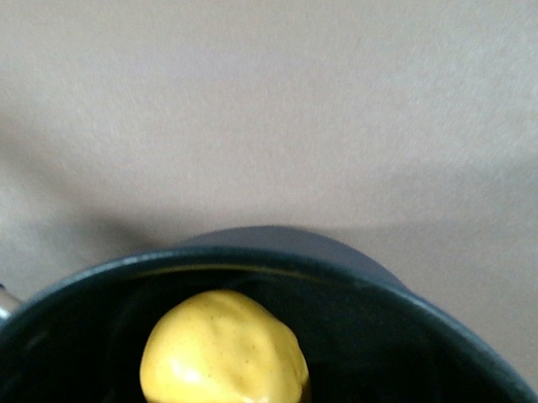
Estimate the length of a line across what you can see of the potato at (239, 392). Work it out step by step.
Physical size ≈ 5.7 cm
Opposite edges: (143, 392), (310, 392)
Size in pixels = 310 - 143 = 167 px
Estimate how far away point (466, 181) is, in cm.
15.3
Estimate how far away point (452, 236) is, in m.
0.16
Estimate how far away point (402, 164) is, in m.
0.15
